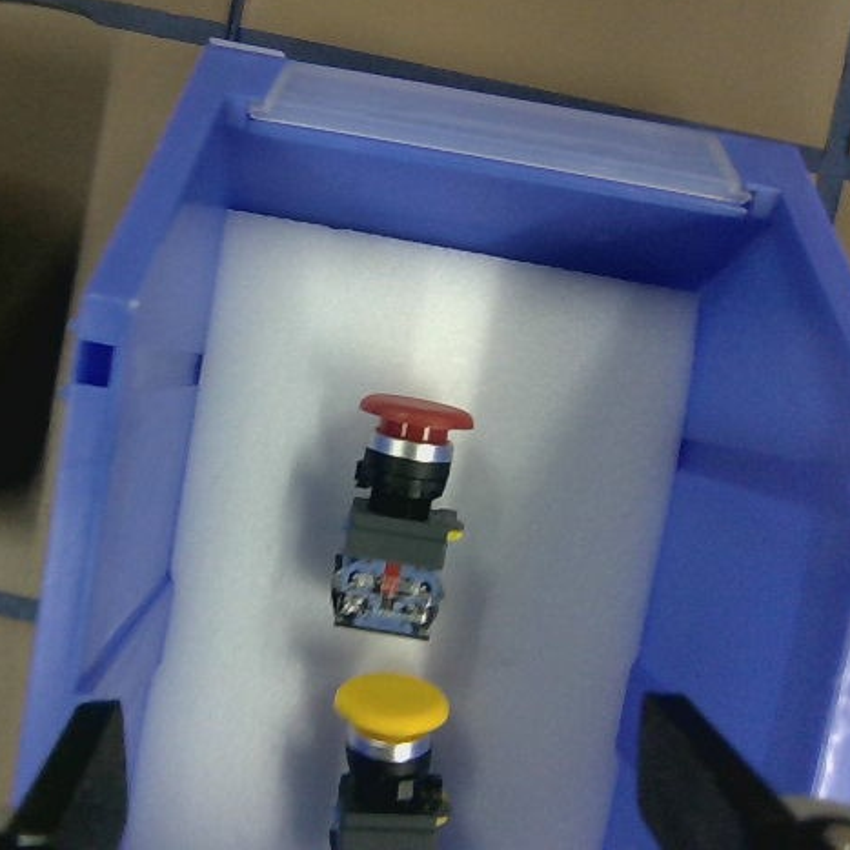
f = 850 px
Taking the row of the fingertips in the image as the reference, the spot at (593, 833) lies below it.
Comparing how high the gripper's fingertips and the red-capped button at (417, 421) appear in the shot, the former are lower.
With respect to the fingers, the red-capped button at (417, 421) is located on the right.
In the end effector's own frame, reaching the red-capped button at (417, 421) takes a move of 1.9 cm right, 4.5 cm up and 11.0 cm forward.
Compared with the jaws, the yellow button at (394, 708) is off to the right.
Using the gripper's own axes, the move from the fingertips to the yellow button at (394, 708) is 1.3 cm right, 5.2 cm down and 11.6 cm forward.
